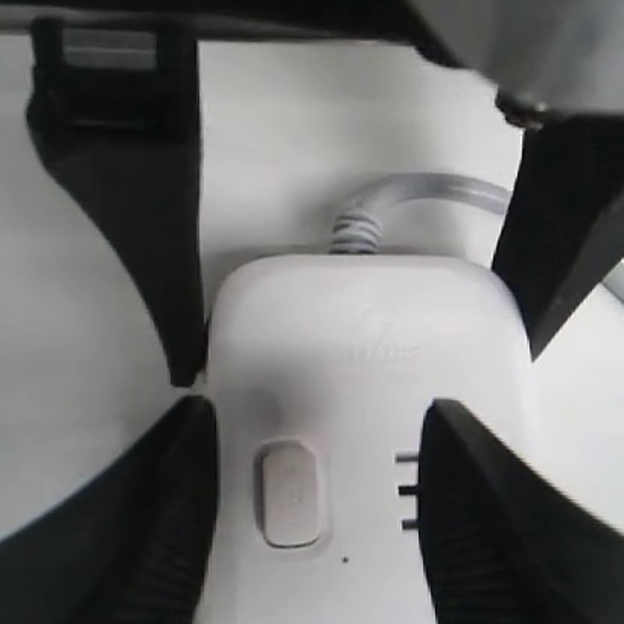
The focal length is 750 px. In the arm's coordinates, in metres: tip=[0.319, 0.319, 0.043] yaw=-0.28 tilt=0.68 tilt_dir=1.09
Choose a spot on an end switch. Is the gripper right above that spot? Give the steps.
End switch: at (289, 495)
Going straight down, the gripper lands at: (295, 494)
Gap right in the picture ≈ -0.001 m
Gap up in the picture ≈ 0.000 m
Picture right, in the arm's axes = (cos(yaw), sin(yaw)) = (cos(-0.28), sin(-0.28)) = (0.961, -0.276)
Picture up, in the arm's axes = (-sin(yaw), cos(yaw)) = (0.276, 0.961)
Move = gap right * picture right + gap up * picture up = -0.001 * (0.961, -0.276) + 0.000 * (0.276, 0.961) = (-0.001, 0.000) m
Goal = tip + move = (0.319, 0.319) + (-0.001, 0.000) = (0.318, 0.319) m
Length of the move = sqrt((-0.001)^2 + 0.000^2) = 0.001 m
Lined up (within 0.02 m)? 0.001 < 0.02, so yes
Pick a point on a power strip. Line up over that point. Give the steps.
Power strip: at (359, 327)
Going straight down, the gripper lands at: (295, 494)
Gap right in the picture ≈ 0.013 m
Gap up in the picture ≈ 0.033 m
Picture right, in the arm's axes = (cos(yaw), sin(yaw)) = (cos(-0.28), sin(-0.28)) = (0.961, -0.276)
Picture up, in the arm's axes = (-sin(yaw), cos(yaw)) = (0.276, 0.961)
Move = gap right * picture right + gap up * picture up = 0.013 * (0.961, -0.276) + 0.033 * (0.276, 0.961) = (0.022, 0.028) m
Goal = tip + move = (0.319, 0.319) + (0.022, 0.028) = (0.341, 0.347) m
Length of the move = sqrt(0.022^2 + 0.028^2) = 0.036 m
Lined up before moving (within 0.02 m)? 0.036 >= 0.02, so no
